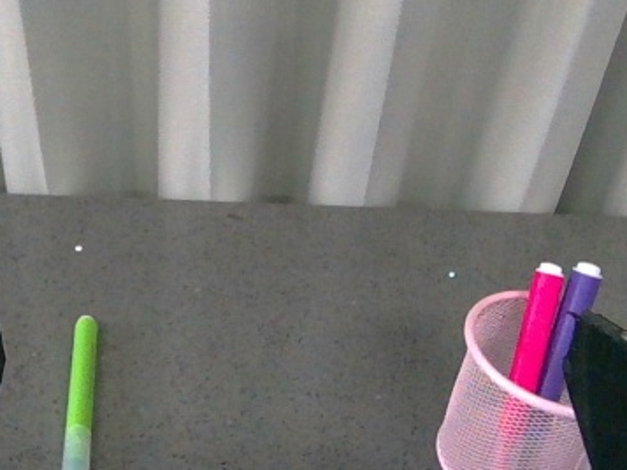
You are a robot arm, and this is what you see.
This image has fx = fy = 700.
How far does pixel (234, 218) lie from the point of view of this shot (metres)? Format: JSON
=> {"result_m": 0.637}
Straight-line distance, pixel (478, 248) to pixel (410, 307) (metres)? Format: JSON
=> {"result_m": 0.117}
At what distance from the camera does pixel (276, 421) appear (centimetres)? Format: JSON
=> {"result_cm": 44.9}
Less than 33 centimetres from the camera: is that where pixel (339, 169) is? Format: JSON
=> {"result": false}
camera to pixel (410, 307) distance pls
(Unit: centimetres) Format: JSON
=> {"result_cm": 56.5}
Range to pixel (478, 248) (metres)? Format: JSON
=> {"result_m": 0.647}
